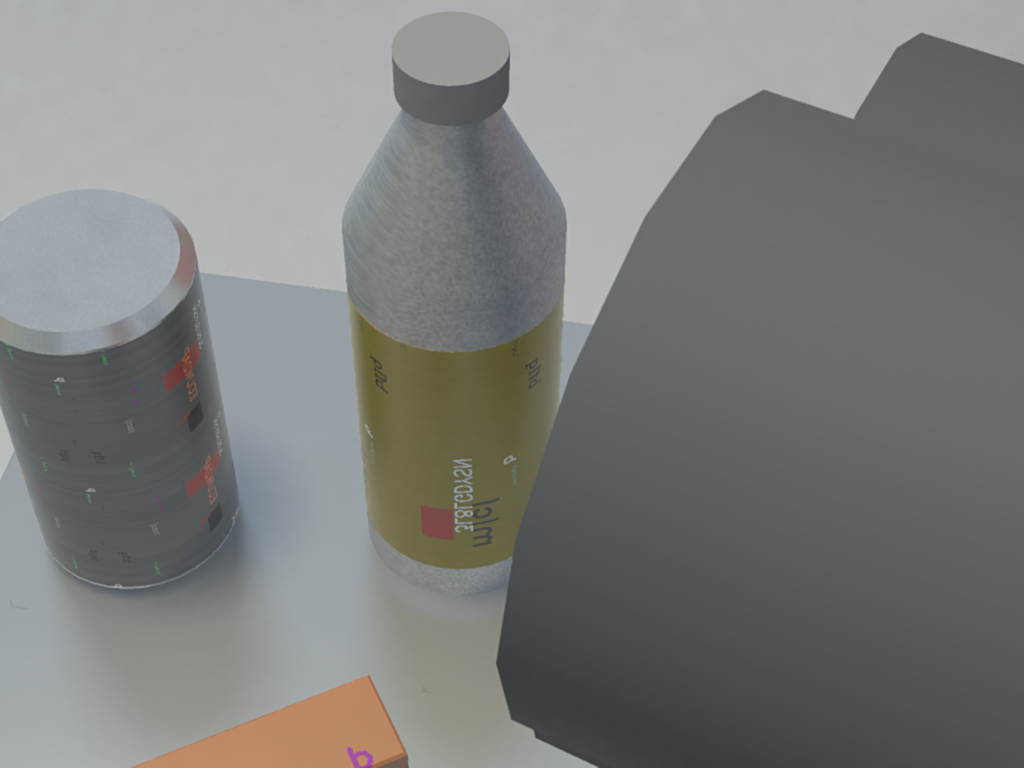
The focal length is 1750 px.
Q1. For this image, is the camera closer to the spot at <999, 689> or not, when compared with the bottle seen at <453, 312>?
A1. Yes

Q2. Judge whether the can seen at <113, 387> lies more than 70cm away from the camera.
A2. No

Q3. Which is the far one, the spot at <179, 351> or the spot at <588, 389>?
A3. spot at <179, 351>

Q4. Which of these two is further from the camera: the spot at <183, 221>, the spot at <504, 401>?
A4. spot at <183, 221>

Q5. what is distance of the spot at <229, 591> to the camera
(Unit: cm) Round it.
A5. 57

